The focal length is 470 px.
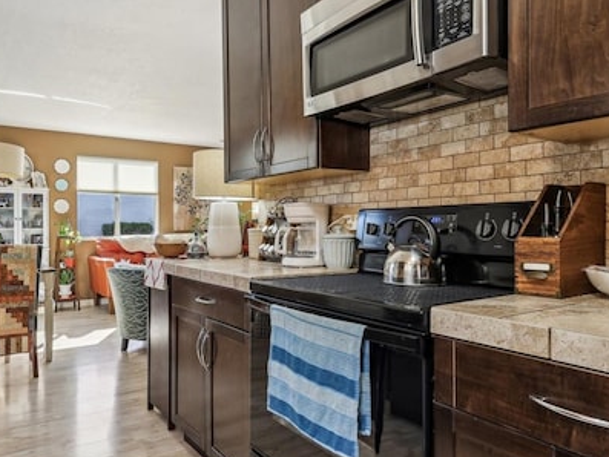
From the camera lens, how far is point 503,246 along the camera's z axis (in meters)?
1.49

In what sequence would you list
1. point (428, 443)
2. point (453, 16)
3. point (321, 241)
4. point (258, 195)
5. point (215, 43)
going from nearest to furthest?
point (428, 443)
point (453, 16)
point (321, 241)
point (258, 195)
point (215, 43)

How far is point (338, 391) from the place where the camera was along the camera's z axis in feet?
4.09

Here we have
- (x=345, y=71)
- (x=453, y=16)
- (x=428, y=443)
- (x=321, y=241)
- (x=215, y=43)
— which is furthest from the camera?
(x=215, y=43)

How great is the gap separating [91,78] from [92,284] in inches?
128

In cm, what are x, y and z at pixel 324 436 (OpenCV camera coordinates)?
(5, 57, 130)

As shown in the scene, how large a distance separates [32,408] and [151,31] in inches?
107

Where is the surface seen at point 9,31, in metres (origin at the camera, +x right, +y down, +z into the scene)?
(-2.14, -1.43, 3.24)

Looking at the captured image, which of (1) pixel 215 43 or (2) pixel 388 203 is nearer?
(2) pixel 388 203

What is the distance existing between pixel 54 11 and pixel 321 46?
220cm

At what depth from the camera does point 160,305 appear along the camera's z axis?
2491mm

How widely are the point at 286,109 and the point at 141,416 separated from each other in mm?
1906

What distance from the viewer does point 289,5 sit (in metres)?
2.15

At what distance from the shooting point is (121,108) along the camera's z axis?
17.9 feet

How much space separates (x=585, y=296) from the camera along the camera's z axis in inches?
50.0

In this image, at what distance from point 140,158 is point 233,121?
5395 mm

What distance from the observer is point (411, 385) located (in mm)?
1113

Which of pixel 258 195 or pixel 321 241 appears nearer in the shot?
pixel 321 241

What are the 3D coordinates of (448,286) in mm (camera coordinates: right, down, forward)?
(432, 177, 1511)

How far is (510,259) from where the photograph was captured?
1.47 metres

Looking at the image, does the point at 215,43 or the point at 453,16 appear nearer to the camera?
the point at 453,16

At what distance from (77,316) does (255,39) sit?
4.61m

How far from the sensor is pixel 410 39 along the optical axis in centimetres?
152
